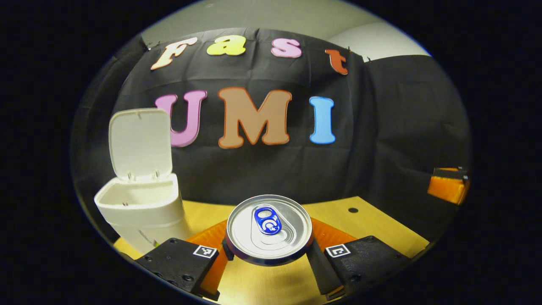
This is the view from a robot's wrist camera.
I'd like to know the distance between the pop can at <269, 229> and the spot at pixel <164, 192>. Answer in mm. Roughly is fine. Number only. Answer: 342
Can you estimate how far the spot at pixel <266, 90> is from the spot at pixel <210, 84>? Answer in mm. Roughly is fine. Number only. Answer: 273
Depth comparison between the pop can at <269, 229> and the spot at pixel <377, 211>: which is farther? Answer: spot at pixel <377, 211>
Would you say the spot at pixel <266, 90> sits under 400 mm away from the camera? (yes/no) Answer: no
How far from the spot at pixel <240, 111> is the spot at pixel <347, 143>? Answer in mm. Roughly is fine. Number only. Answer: 556
